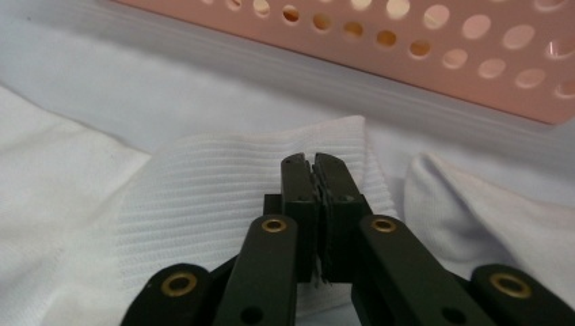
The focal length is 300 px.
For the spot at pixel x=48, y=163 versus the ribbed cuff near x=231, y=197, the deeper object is the spot at pixel x=48, y=163.
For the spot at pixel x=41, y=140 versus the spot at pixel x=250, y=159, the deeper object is the spot at pixel x=41, y=140.
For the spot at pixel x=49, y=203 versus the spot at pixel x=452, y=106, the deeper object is the spot at pixel x=452, y=106.
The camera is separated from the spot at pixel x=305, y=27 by 13.9 cm.
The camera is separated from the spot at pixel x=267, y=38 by 15.4 cm.
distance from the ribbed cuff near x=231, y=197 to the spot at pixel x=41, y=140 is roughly 9.8 cm
